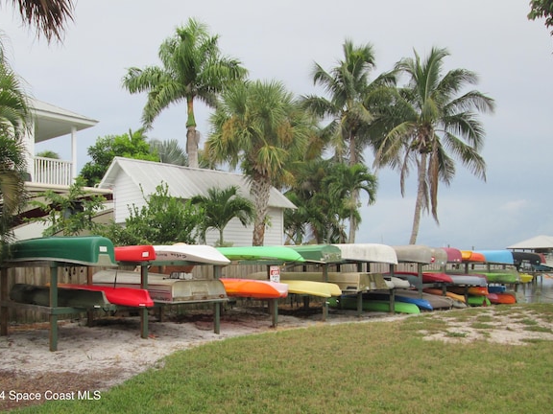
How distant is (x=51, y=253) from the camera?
9077mm

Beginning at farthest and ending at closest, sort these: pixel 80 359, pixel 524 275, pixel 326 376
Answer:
pixel 524 275 → pixel 80 359 → pixel 326 376

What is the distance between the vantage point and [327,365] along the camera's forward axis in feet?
24.7

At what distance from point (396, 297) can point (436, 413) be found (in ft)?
36.5

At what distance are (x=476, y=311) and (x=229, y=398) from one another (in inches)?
391

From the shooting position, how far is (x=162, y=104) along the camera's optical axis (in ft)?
74.0

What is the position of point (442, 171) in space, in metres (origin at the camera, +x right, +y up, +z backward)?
(8.49, 1.85, -28.77)

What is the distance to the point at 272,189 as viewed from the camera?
2458 cm

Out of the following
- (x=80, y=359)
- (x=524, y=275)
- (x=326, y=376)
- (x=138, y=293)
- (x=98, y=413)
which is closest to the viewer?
(x=98, y=413)

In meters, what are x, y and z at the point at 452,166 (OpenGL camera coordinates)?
(9.00, 2.09, -28.66)

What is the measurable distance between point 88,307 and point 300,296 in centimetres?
887

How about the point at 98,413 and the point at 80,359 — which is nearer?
the point at 98,413

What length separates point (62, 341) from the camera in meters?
9.69

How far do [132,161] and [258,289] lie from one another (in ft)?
34.3

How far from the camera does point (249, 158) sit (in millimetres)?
20377

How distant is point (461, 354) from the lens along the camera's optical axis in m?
8.29

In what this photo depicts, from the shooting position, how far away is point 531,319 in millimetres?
12451

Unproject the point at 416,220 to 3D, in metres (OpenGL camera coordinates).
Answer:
(6.96, -0.69, -27.94)

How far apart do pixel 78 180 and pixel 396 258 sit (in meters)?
9.51

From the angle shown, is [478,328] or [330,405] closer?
[330,405]

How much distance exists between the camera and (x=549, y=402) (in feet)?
19.2

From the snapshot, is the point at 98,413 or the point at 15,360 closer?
the point at 98,413

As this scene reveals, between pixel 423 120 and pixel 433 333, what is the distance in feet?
60.1
